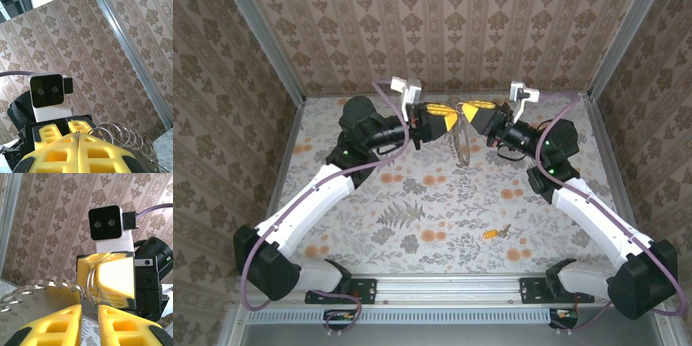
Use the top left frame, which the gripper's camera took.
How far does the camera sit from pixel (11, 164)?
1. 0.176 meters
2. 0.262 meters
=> 2.
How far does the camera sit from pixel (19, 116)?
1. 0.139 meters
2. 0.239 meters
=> 2.
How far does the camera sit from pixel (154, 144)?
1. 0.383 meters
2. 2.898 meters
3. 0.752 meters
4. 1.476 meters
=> 3.
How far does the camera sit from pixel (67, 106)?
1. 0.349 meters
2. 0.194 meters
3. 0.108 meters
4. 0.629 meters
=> 2.
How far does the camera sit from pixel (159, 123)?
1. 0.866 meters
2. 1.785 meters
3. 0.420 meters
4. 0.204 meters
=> 1.
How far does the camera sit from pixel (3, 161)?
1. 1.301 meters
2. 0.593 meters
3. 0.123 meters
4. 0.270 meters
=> 4.
